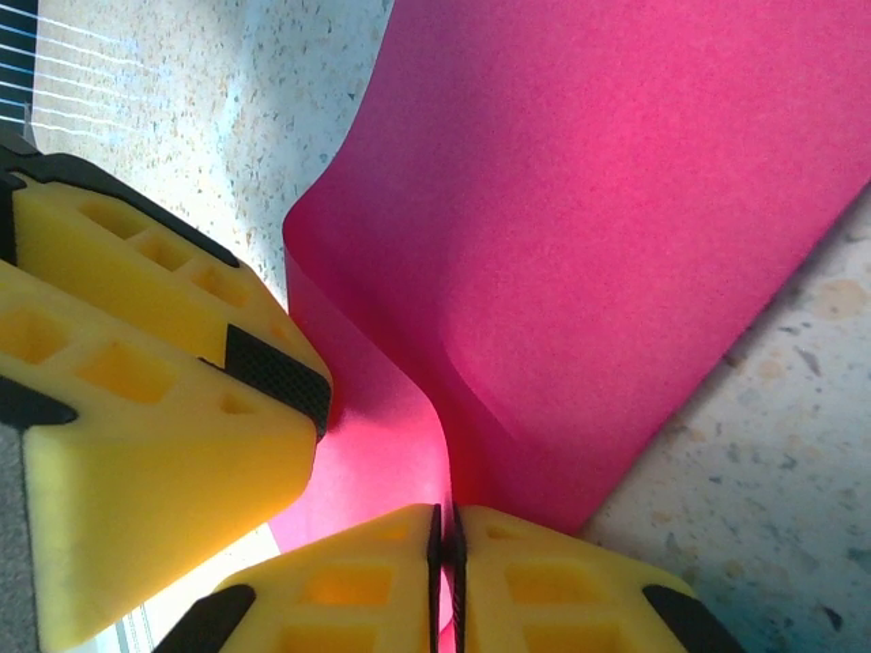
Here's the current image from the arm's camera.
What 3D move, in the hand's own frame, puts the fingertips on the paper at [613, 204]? right by 0.024 m, up by 0.055 m, forward by 0.008 m
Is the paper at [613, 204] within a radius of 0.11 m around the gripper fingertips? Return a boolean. true
